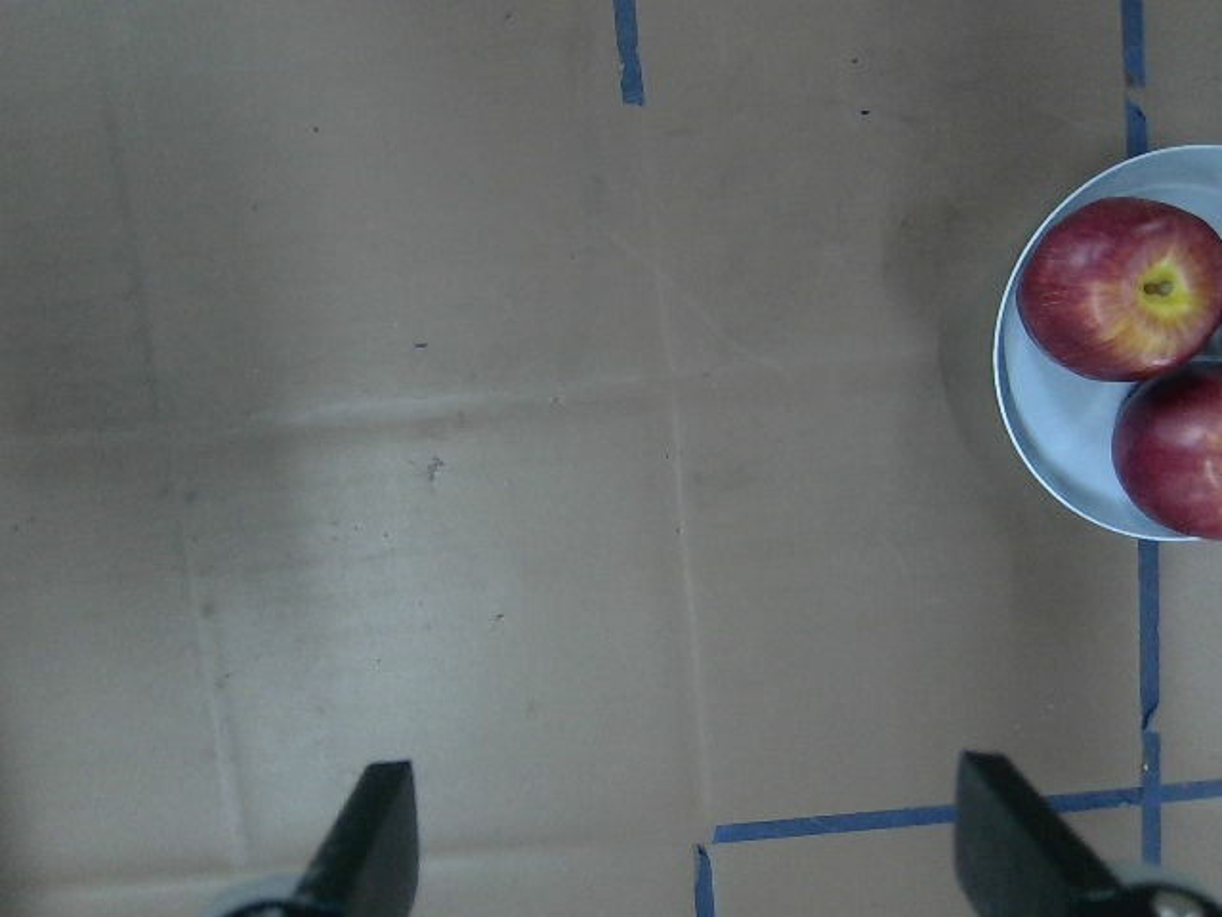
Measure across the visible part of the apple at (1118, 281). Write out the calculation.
True size ≈ 7.7 cm
Endpoints: (1118, 197), (1118, 381)
Size in the image = 381 − 197 = 184 px
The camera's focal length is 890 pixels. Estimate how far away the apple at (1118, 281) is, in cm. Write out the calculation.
Depth = focal length × true size / size in the image = 890 × 7.7 / 184 = 37.2 cm
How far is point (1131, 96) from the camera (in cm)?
41.6
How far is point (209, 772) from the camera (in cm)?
46.6
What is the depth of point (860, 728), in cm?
46.0
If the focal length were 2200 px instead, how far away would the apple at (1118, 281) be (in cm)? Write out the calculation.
Depth = focal length × true size / size in the image = 2200 × 7.7 / 184 = 92.1 cm
